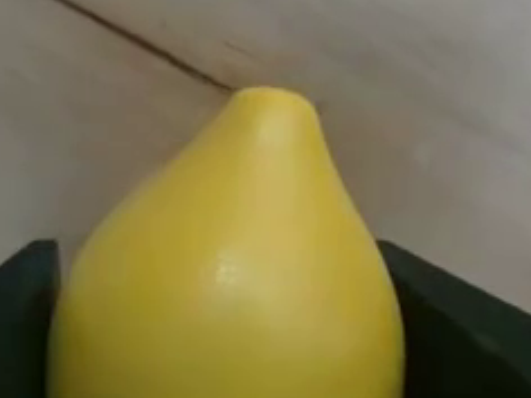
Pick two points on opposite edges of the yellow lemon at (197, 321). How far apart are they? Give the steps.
Actual size ≈ 4.2 cm
Opposite edges: (55, 321), (401, 321)
Size in the image = 401 - 55 = 346 px
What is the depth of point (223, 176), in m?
0.088
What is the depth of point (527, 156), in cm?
11.5
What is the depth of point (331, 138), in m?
0.112
